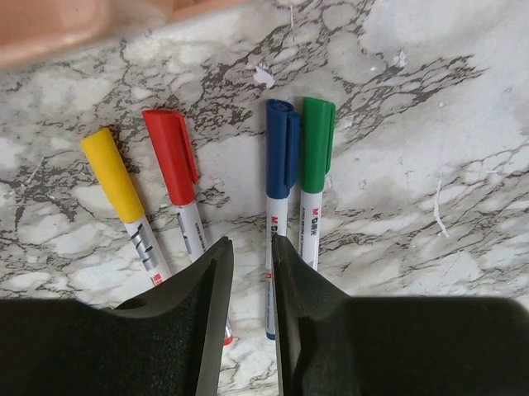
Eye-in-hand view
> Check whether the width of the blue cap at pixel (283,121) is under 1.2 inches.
Yes.
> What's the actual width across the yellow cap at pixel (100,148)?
0.5 inches.
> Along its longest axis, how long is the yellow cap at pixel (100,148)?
1.6 inches.
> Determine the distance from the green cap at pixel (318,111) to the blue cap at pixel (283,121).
0.5 inches.
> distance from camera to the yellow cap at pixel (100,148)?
5.0 inches.
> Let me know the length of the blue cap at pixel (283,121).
1.6 inches.
